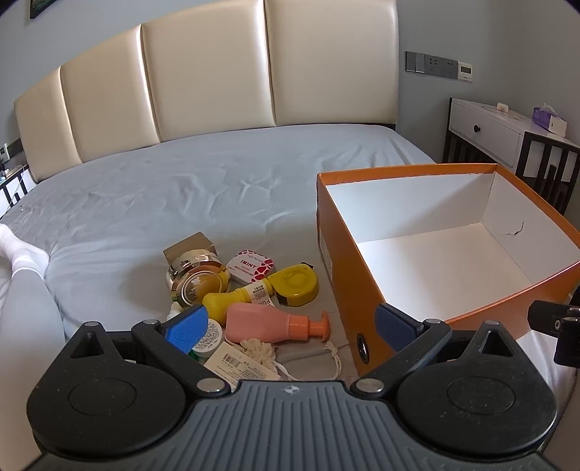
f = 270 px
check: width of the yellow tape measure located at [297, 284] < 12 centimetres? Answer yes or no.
yes
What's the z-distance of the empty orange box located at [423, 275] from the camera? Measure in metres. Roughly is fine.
0.32 metres
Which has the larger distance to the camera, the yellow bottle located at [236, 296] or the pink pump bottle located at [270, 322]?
the yellow bottle
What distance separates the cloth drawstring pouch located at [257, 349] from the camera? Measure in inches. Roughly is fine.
9 inches
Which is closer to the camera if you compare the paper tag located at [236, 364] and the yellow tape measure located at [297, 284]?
the paper tag
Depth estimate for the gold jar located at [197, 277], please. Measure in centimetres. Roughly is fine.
29 centimetres
